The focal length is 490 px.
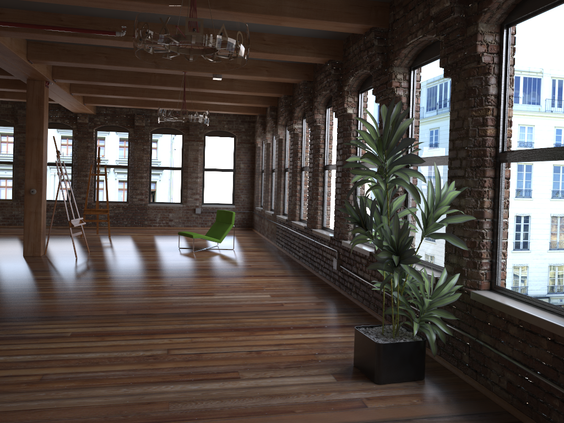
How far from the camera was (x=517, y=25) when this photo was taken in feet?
11.6

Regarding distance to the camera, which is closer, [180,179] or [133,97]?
[133,97]

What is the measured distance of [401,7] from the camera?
16.0 feet

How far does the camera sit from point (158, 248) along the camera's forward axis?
1001 cm

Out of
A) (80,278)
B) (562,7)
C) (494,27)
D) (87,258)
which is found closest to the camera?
(562,7)

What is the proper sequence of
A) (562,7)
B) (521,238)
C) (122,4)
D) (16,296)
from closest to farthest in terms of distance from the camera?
(562,7), (521,238), (122,4), (16,296)

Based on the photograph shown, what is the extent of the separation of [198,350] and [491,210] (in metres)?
2.65

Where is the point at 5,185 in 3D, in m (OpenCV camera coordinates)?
(-7.37, -0.08, 13.00)

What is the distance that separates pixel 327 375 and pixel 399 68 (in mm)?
3126

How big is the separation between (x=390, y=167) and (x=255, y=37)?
3.54 meters

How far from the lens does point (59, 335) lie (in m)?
4.44

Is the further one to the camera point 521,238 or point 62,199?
point 62,199

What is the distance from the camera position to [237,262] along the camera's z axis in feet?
28.2

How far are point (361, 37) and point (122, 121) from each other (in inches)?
361

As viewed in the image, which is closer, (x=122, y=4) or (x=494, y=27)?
(x=494, y=27)

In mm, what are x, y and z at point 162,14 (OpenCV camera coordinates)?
(-753, -1099, 3067)

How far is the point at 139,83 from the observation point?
8861 mm

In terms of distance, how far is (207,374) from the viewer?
12.1ft

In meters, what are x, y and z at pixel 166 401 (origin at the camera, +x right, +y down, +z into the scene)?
(-0.76, 1.40, 3.21)

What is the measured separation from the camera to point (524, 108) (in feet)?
11.3

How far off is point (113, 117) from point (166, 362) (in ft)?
35.1

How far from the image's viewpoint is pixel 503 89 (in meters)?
3.64

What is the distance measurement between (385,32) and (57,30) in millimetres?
3510
